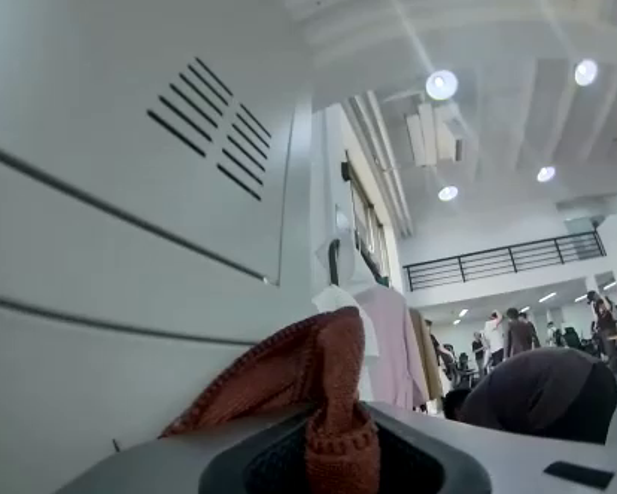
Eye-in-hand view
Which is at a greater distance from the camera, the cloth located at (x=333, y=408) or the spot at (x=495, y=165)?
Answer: spot at (x=495, y=165)
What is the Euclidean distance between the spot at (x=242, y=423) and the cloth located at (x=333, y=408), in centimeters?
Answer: 3.7
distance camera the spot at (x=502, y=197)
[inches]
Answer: 177.5
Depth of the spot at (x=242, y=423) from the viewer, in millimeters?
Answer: 70
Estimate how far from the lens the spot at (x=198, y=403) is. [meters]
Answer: 0.064
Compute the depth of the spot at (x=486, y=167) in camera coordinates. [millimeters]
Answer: 4166
